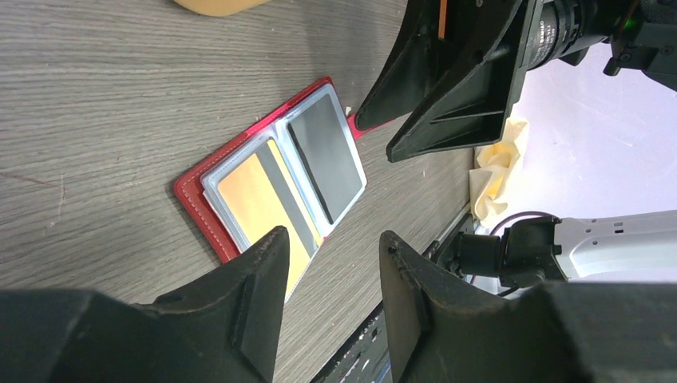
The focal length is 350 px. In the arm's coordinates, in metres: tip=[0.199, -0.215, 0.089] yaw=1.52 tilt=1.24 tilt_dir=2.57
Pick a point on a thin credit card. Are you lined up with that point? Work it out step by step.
Thin credit card: at (259, 193)
Spot straight below the gripper: (233, 233)
Gap right in the image ≈ 0.018 m
Gap up in the image ≈ 0.023 m
Image right, in the arm's axes = (cos(yaw), sin(yaw)) = (cos(1.52), sin(1.52)) = (0.051, 0.999)
Image up, in the arm's axes = (-sin(yaw), cos(yaw)) = (-0.999, 0.051)
Move = gap right × image right + gap up × image up = 0.018 × (0.051, 0.999) + 0.023 × (-0.999, 0.051) = (-0.022, 0.019) m
New position = tip + move = (0.199, -0.215) + (-0.022, 0.019) = (0.177, -0.196) m
Length of the move = √((-0.022)² + 0.019²) = 0.029 m
Lined up (within 0.02 m)? 0.029 ≥ 0.02, so no
